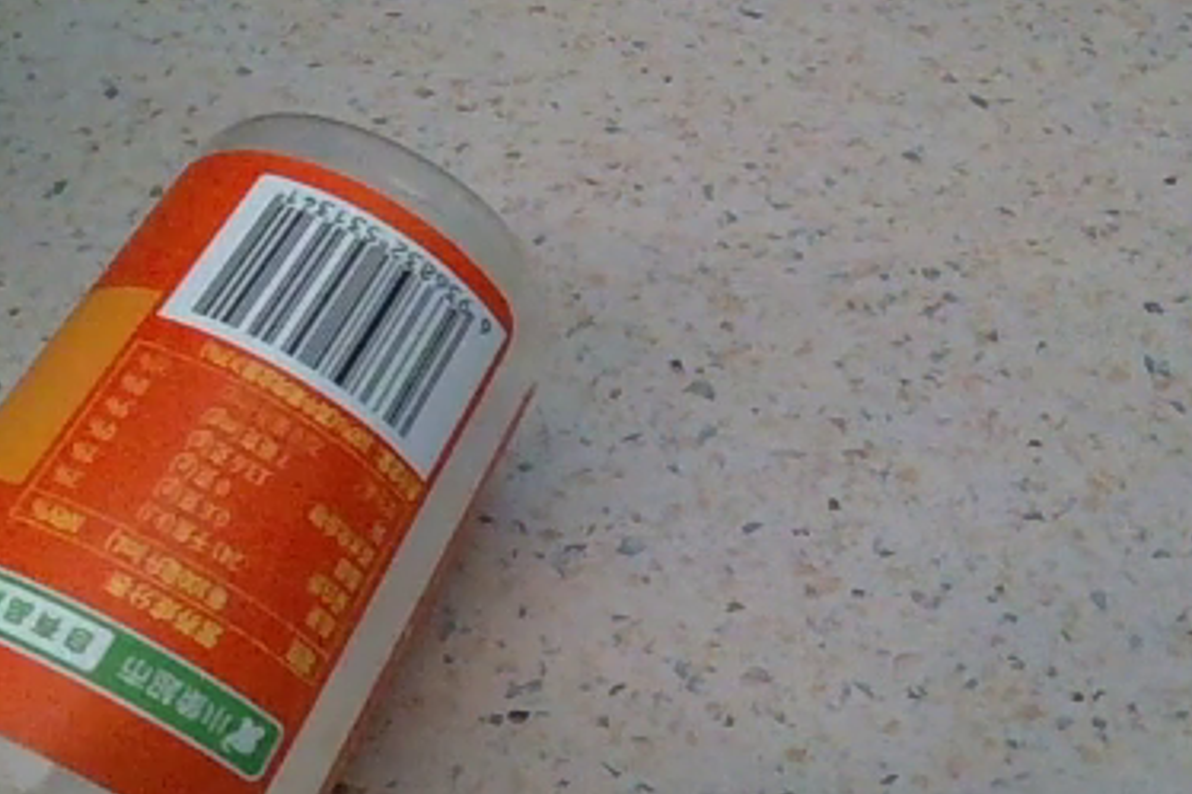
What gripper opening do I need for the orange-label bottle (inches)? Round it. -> 2in
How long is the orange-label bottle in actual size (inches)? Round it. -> 3in
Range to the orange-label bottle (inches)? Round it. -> 5in
